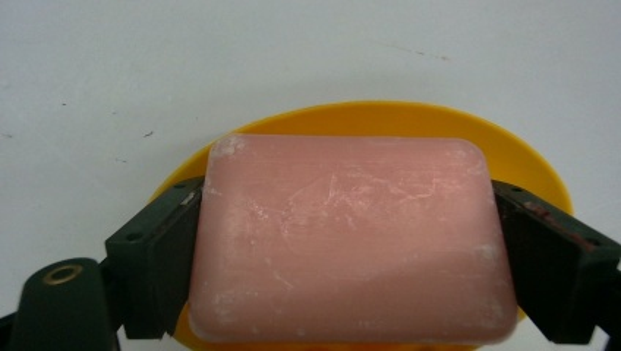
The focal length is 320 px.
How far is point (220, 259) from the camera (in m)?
0.07
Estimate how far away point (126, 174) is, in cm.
14.4
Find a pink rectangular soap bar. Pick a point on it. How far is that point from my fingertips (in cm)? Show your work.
Where the fingertips would meet: at (337, 196), depth ≈ 11.4 cm
Pink rectangular soap bar: at (350, 255), depth ≈ 7.3 cm
Ahead = object depth − fingertip depth = 7.3 − 11.4 = -4.1 cm
Right of the fingertips ≈ 0.0 cm
Down from the fingertips ≈ 1.1 cm
Straight-line distance = √(ahead² + right² + down²) = √((-4.1)² + 0.0² + 1.1²) = 4.2 cm
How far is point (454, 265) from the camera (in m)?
0.07
